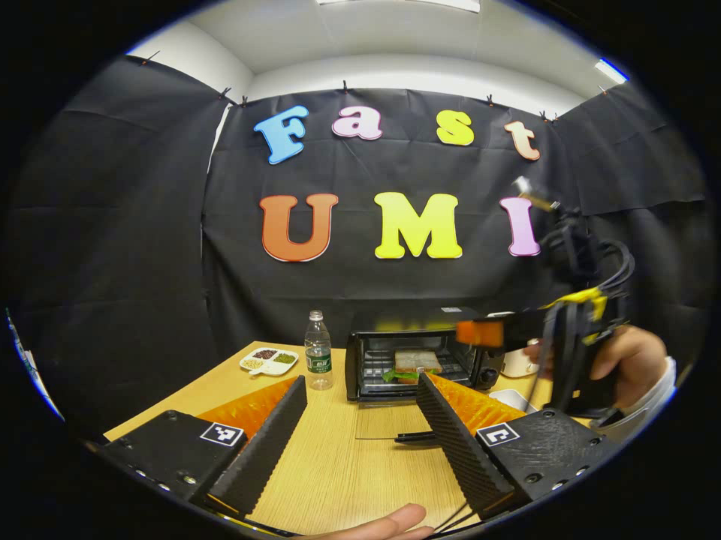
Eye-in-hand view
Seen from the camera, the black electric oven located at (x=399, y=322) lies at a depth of 48.5 cm.
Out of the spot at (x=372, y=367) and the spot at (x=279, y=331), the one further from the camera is the spot at (x=279, y=331).
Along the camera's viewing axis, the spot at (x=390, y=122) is 87.3 cm out.
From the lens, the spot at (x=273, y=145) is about 84.9 cm away.
